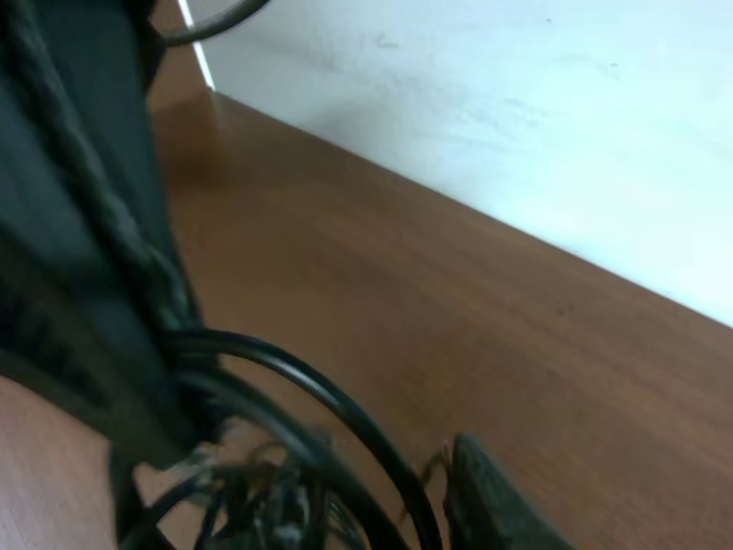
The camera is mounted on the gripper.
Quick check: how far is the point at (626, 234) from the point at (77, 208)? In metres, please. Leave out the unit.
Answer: 0.495
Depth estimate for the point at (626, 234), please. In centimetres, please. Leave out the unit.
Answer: 47.1
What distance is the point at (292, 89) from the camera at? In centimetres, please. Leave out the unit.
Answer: 78.5
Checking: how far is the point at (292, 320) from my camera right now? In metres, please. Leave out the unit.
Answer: 0.509
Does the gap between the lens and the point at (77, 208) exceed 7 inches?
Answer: No.
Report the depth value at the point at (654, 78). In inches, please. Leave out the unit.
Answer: 14.9
